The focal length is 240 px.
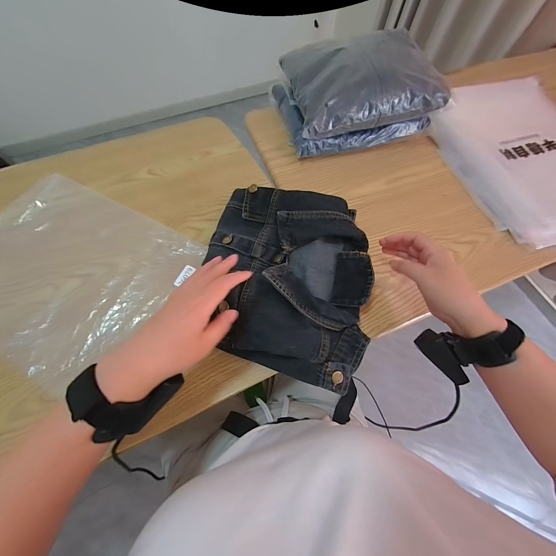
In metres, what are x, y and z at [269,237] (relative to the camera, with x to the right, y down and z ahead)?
(-0.014, -0.067, 0.391)

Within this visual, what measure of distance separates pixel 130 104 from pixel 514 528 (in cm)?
273.0

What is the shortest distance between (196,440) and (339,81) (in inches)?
28.94

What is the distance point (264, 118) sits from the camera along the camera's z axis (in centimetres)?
57.4

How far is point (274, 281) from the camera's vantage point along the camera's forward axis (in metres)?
0.332

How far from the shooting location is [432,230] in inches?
18.27

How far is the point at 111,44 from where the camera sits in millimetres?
1749

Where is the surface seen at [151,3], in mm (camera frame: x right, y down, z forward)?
(-865, -1879, 1637)

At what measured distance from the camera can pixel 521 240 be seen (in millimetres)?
451

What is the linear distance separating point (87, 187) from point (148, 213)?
0.145 meters

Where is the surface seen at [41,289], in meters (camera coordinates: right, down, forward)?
(-0.382, 0.019, 0.387)

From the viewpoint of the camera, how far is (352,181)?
51.5cm

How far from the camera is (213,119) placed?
553 mm

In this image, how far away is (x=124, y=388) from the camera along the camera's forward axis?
0.201 metres

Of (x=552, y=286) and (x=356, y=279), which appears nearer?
(x=356, y=279)

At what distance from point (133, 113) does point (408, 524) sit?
2.686 meters

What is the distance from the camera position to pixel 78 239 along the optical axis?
0.430m

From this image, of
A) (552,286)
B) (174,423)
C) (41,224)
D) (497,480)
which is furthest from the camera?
(552,286)

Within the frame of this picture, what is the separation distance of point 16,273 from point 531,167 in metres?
1.002

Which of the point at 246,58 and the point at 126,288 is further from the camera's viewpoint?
the point at 246,58

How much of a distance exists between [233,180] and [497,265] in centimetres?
52.7

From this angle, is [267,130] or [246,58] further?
[246,58]

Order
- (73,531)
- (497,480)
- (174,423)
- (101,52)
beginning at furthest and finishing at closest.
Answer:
(101,52), (497,480), (73,531), (174,423)
